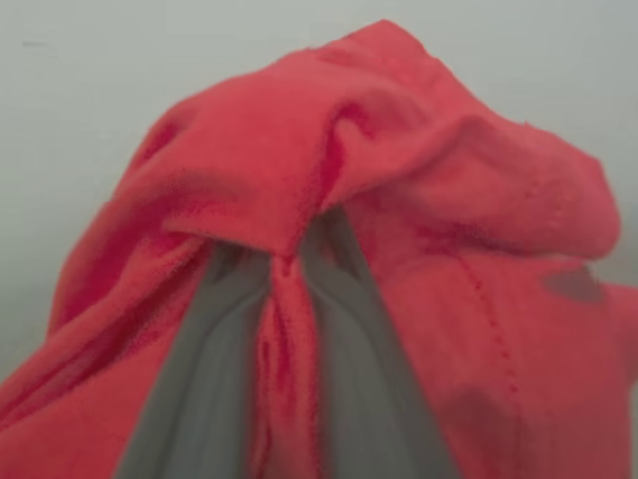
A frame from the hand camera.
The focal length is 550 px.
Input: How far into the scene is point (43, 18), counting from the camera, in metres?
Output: 0.400 metres.
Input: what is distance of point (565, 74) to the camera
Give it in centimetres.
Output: 54.4 centimetres.
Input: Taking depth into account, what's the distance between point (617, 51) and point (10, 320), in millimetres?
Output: 602 millimetres.
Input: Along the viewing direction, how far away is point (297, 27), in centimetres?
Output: 45.2 centimetres.
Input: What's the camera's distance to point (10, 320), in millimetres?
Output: 397 millimetres.
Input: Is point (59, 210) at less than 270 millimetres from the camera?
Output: No.
